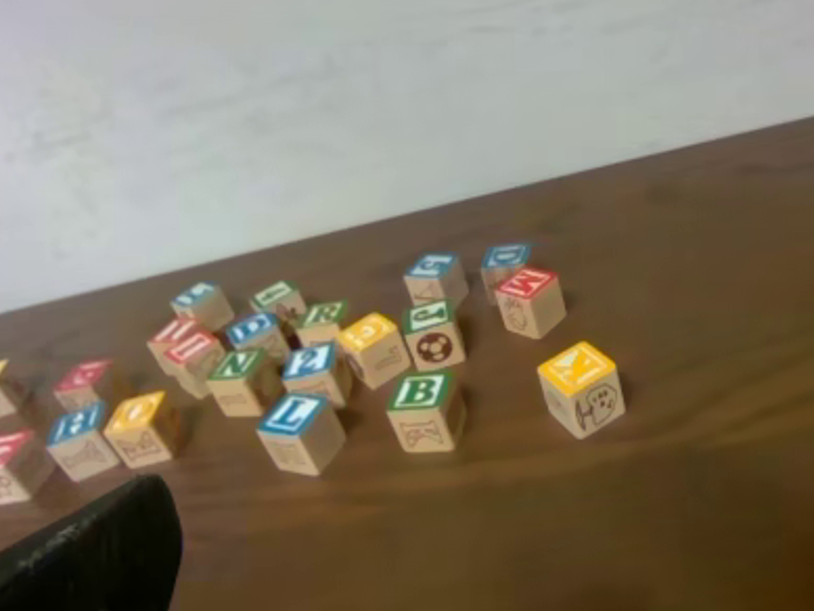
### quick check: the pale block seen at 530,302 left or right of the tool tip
right

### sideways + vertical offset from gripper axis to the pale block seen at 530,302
1.1 cm to the right / 10.4 cm down

